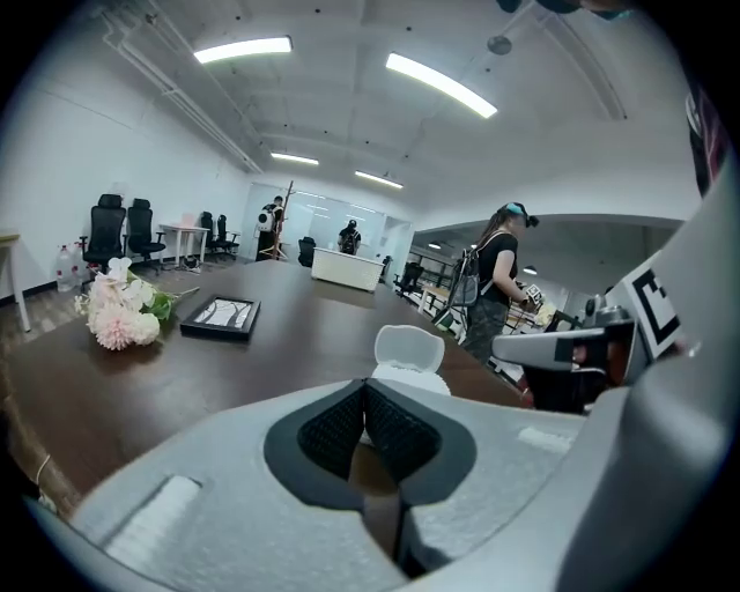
**Question:** Depth reading at the lid at (409, 348)? Use a full sentence.
**Answer:** Relative to the camera, the lid at (409, 348) sits at a depth of 6.9 inches.

**Question:** Work out how far the container at (423, 378) is from the lid at (409, 348). Use a full sentence.
**Answer:** Going straight from the container at (423, 378) to the lid at (409, 348) covers 1.4 inches.

**Question:** What distance separates the container at (423, 378) from the camera? Use a full sentence.
**Answer:** The distance from the camera to the container at (423, 378) comes out to 6.0 inches.

